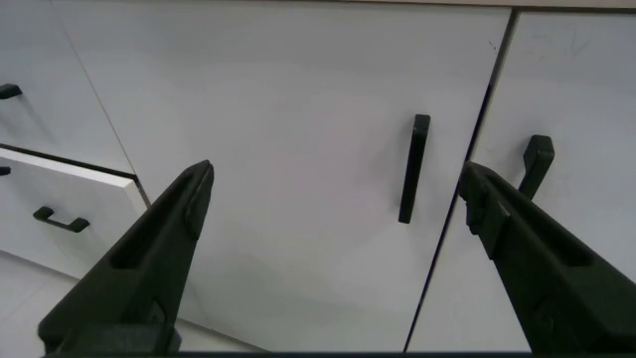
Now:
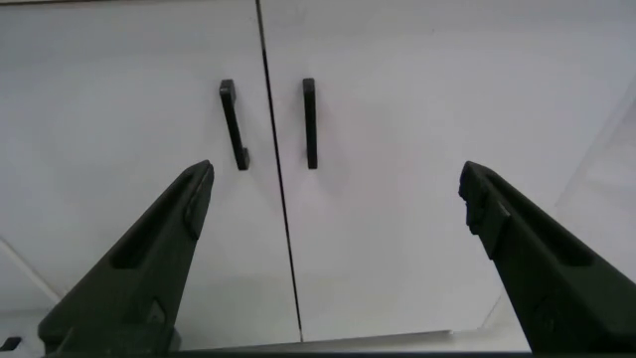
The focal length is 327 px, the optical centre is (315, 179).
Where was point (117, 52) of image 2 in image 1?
[304, 60]
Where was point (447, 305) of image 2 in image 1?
out of view
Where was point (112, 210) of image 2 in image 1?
[241, 215]
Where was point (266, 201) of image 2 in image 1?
[412, 257]
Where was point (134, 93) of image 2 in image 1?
[305, 109]
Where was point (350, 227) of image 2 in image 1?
[508, 316]
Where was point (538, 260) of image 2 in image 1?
on the gripper
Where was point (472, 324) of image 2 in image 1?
out of view
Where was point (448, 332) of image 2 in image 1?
out of view
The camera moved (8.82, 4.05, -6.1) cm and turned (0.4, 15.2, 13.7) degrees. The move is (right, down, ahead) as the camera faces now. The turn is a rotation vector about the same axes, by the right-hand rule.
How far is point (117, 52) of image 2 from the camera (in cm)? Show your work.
Match in image 1: (304, 60)
Lens distortion: small
With the camera's turn undone = (304, 60) rotated by (-0.4, -15.2, -13.7) degrees = (185, 73)
Parallax in x = 185 - 117 = 68 px
Pixels from centre = 185 - 315 = -130 px
Depth = (focal length · move right - pixels from centre · move ahead) / parallax = (327 · 8.82 - (-130) · (-6.1)) / 68 = (2884.14 - 793) / 68 = 2091.14 / 68 = 30.8 cm
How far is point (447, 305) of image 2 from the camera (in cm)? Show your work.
Match in image 1: out of view, so can't triangulate
Depth by eye ≈ 57.9 cm
